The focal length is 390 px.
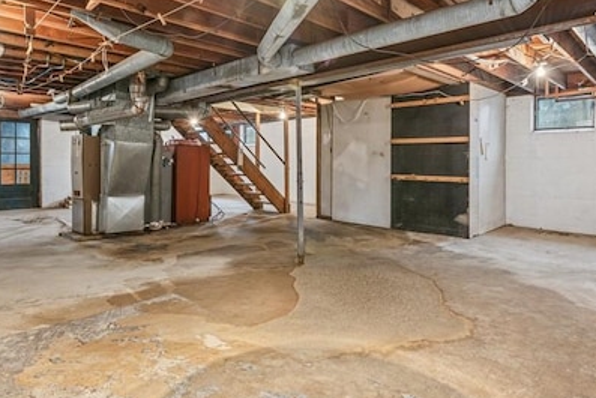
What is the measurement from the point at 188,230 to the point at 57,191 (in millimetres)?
4519

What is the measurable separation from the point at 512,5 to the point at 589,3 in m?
0.51

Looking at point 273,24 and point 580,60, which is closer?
point 273,24

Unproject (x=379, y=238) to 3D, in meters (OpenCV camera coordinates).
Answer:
(1.08, 0.49, 5.23)

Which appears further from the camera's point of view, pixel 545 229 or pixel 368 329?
pixel 545 229

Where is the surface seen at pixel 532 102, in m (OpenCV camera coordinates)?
(3.51, -1.47, 5.71)

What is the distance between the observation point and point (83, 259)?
160 inches

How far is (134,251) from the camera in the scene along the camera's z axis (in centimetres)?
443

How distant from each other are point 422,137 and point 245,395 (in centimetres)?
456

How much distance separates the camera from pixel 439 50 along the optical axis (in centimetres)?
284

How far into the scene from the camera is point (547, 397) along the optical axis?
1795 millimetres

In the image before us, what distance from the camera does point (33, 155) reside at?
823 centimetres

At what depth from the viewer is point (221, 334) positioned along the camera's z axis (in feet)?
7.73

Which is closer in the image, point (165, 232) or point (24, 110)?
point (165, 232)

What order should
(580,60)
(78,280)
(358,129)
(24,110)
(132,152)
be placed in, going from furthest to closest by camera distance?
1. (24,110)
2. (358,129)
3. (132,152)
4. (580,60)
5. (78,280)

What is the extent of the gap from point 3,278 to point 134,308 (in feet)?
5.08

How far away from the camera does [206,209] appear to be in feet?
21.7

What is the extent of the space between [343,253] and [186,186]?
3.10m

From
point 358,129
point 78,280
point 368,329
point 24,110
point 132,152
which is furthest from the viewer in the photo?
point 24,110

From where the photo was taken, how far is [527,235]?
542 cm

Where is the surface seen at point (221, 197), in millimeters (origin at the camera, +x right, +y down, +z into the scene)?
(-2049, -90, 10301)

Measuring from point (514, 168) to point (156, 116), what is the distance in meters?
5.58

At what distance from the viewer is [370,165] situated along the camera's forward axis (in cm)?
616
